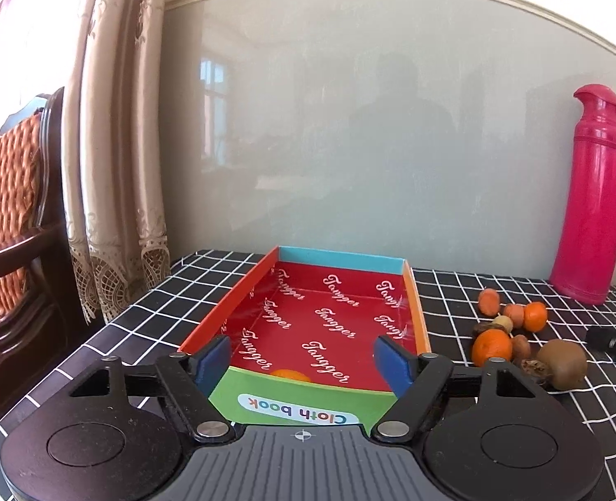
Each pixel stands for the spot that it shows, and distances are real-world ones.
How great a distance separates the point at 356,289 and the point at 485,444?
348 millimetres

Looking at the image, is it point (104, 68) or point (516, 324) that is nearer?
point (516, 324)

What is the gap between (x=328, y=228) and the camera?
1.817 feet

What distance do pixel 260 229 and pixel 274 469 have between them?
54.7 centimetres

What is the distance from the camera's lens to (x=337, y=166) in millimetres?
519

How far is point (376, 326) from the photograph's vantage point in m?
0.327

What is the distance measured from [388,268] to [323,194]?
21.6cm

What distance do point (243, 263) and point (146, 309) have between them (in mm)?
190

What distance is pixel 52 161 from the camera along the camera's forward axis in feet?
1.547

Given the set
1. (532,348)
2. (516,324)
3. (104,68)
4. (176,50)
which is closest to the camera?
(532,348)

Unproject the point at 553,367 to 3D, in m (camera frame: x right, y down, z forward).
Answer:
(0.235, 0.107, 0.208)

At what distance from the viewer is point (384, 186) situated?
51.3cm

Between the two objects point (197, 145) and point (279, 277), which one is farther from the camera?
point (197, 145)

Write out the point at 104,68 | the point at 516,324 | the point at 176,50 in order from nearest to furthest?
the point at 516,324 < the point at 104,68 < the point at 176,50

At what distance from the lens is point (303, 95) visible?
49.3cm

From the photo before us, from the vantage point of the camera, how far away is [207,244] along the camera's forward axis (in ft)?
2.008

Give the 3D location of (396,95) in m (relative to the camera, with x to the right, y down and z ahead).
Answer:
(0.149, -0.263, 0.462)

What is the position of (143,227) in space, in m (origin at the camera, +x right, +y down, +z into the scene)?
(-0.313, -0.047, 0.527)

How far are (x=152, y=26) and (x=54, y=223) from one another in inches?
17.48

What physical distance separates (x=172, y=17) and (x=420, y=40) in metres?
0.505

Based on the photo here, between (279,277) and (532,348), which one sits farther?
(279,277)

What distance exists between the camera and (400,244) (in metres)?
0.535

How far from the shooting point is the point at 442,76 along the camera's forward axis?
43.2 cm
